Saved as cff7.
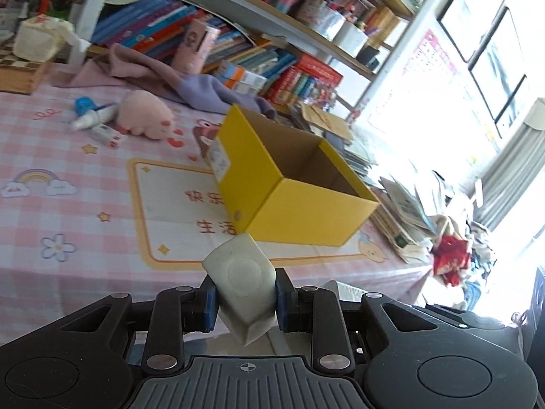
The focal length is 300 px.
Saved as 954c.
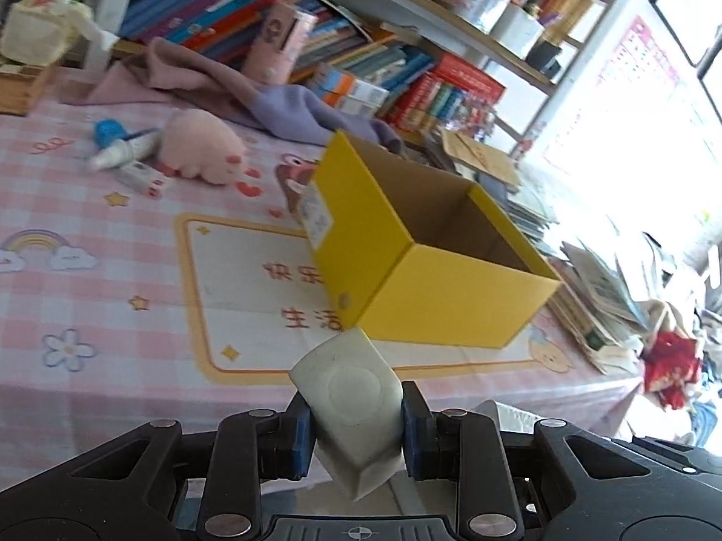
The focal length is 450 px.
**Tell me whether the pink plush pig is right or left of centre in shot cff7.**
left

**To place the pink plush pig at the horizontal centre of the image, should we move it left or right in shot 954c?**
right

